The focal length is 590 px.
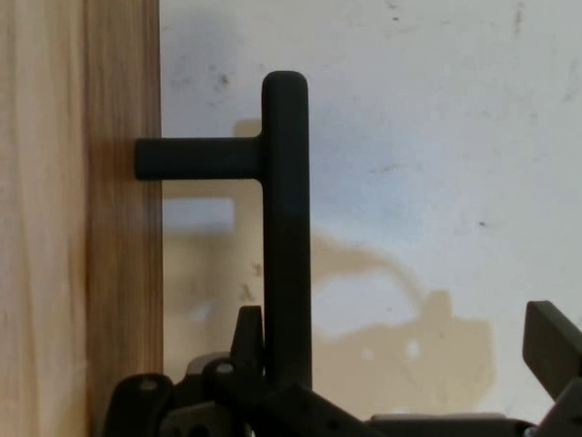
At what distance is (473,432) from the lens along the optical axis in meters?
0.109

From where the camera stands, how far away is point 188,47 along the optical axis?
0.258 metres

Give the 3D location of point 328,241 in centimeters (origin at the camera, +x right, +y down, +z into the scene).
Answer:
(1.7, 1.0, 25.9)

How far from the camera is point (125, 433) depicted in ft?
0.342

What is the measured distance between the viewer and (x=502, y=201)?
10.32 inches

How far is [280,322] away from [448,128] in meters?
0.128

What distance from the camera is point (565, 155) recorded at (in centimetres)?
26.4

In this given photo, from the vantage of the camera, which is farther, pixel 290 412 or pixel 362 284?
pixel 362 284

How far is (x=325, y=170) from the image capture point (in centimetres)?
25.9

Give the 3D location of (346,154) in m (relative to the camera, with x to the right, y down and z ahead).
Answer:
(0.025, -0.028, 0.260)

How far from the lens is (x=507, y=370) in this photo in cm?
26.1

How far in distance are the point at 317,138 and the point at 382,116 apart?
3.1cm

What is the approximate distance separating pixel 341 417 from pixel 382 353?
0.160 m

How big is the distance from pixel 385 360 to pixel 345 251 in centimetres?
5.1

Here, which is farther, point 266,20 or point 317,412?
point 266,20

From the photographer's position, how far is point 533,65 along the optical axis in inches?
10.39

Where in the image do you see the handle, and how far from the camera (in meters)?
(285, 211), 0.188 meters
